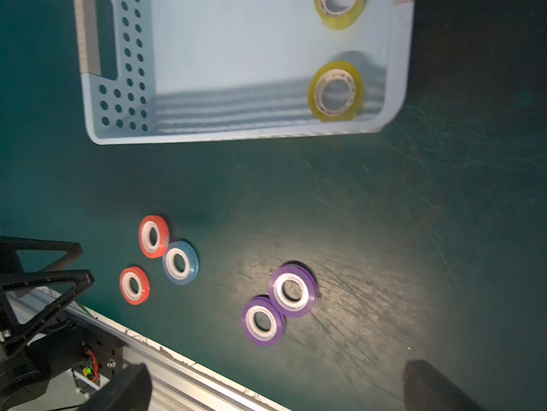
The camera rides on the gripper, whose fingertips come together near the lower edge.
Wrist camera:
To line the gripper up with the back yellowish roll near 339,71, it should move 57 mm right and 99 mm up.
The purple roll near 290,272 lies roughly 196 mm from the fingertips.
The axial distance from the jaws to the back yellowish roll near 339,71 is 203 mm.
